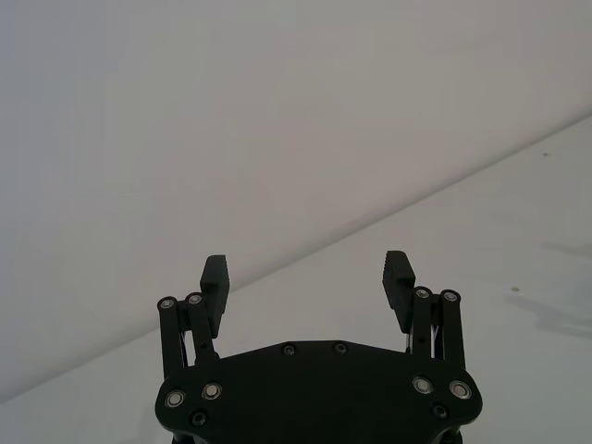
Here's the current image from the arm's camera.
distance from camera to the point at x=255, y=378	0.096 m
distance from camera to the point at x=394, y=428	0.084 m
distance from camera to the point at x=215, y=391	0.094 m
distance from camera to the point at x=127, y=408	0.299 m
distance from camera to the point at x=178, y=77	0.311 m
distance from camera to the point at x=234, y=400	0.091 m
